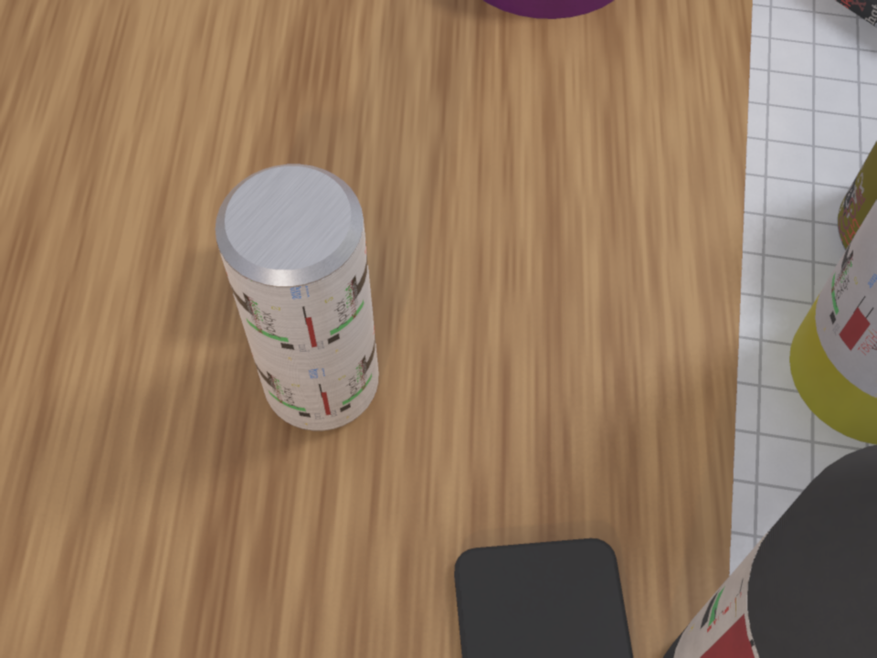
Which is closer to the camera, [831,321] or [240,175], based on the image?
[831,321]

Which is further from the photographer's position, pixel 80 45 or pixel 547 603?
pixel 80 45

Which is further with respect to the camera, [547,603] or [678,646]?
[547,603]

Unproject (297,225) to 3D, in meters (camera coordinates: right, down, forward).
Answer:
(-0.050, -0.037, 0.383)

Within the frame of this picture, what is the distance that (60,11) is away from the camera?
614 millimetres

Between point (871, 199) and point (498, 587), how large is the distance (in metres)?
0.25

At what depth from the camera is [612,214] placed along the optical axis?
1.800ft

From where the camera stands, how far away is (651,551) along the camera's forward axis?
46.4 centimetres

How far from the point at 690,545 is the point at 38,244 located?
13.53 inches

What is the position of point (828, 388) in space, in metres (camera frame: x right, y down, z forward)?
(0.171, 0.026, 0.475)

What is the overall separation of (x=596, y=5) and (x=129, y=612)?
0.41 meters

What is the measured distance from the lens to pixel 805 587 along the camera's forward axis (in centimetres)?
26.3

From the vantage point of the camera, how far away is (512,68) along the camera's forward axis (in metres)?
0.59

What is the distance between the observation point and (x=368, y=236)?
542mm

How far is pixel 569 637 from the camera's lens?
0.44 meters

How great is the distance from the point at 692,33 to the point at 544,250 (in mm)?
172

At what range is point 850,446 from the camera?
48.8 cm
